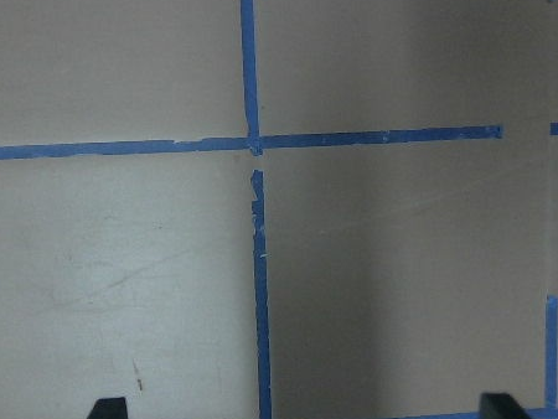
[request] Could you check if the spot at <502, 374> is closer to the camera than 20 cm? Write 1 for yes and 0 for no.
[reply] 0
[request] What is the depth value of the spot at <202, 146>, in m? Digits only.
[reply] 0.451
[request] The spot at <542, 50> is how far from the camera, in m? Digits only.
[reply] 0.460
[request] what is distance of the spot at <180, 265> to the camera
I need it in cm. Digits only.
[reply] 46.2
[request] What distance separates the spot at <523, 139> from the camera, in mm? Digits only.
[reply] 468
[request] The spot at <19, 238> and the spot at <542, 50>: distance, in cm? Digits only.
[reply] 44.0
